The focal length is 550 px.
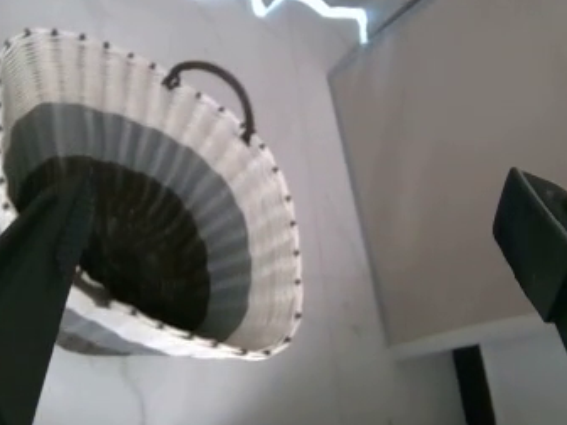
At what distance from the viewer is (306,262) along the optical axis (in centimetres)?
128.6

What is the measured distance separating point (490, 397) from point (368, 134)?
0.691 meters

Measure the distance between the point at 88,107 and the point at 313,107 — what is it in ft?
2.490

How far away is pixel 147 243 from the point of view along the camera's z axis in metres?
1.044

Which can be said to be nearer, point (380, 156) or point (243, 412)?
point (243, 412)

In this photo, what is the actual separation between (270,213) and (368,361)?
0.616 metres

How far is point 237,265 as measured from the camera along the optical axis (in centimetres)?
89.1

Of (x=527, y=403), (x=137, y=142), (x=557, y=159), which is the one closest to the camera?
(x=137, y=142)

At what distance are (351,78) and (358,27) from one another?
27.8 centimetres

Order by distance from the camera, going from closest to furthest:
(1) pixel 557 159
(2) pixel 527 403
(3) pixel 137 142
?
(3) pixel 137 142
(1) pixel 557 159
(2) pixel 527 403

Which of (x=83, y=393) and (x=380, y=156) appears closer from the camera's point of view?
(x=83, y=393)

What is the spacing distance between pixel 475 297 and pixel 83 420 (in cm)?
79.4

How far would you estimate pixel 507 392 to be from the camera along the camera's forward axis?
1.244 metres

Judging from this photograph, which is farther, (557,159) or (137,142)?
(557,159)

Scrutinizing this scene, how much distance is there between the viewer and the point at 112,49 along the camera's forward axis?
726 millimetres

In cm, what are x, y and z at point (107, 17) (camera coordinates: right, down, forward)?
(-41.8, -46.1, 125.3)

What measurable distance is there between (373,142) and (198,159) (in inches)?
25.47

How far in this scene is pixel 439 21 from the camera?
1.276 m

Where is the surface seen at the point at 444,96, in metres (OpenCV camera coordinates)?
(0.362, -0.262, 1.245)

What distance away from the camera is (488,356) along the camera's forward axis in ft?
4.204

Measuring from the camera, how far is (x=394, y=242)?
132.1 centimetres

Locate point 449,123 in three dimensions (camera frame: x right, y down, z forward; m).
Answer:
(0.368, -0.199, 1.230)

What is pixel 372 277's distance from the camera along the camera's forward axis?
4.461 ft
